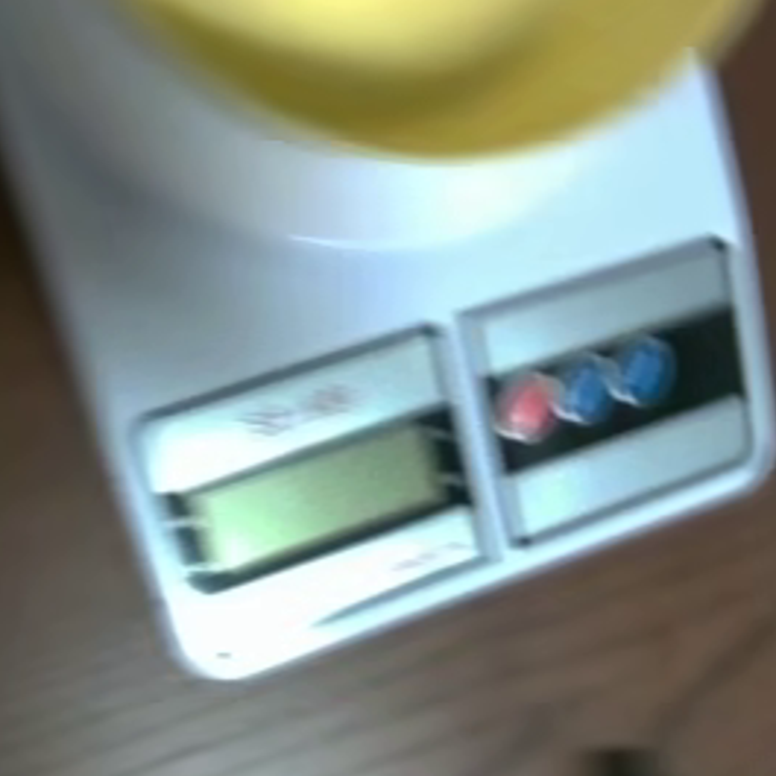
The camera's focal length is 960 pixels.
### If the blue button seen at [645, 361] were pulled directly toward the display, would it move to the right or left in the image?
Left.

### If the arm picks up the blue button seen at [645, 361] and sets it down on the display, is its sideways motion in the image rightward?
No.

